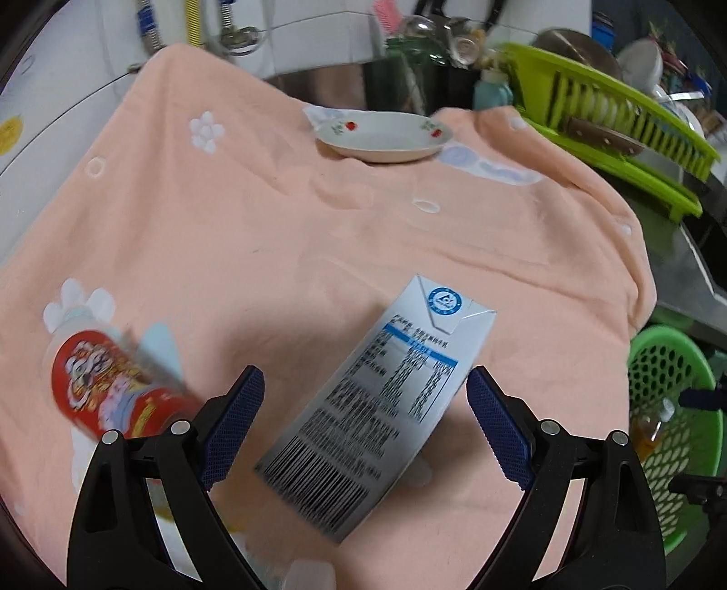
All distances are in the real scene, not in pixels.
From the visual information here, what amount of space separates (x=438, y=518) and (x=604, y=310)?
186mm

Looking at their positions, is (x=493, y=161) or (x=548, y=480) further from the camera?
(x=493, y=161)

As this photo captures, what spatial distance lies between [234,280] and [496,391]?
0.676 ft

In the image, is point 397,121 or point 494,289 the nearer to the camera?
point 494,289

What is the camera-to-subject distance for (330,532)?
6.3cm

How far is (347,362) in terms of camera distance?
0.101 m

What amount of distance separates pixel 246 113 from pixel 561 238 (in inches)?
13.87

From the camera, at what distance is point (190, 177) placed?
23.3 centimetres

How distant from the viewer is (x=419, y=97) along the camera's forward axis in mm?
416

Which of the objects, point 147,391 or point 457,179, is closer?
point 147,391

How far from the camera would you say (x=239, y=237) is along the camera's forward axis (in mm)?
244

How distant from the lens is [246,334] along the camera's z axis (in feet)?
0.607

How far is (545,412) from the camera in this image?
0.433 ft

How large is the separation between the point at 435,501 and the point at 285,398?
0.106 m

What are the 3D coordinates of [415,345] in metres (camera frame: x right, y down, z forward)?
(0.019, 0.020, 0.103)

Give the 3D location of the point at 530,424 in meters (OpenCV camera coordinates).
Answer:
(0.052, 0.042, 0.070)

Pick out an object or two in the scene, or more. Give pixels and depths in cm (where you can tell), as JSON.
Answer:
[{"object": "towel", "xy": [282, 236], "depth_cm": 24.2}, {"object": "dish", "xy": [384, 139], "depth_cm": 35.5}, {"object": "can", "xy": [114, 390]}, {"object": "rack", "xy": [614, 123]}, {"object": "milk carton", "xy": [382, 409], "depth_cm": 8.9}]

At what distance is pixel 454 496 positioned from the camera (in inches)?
4.46
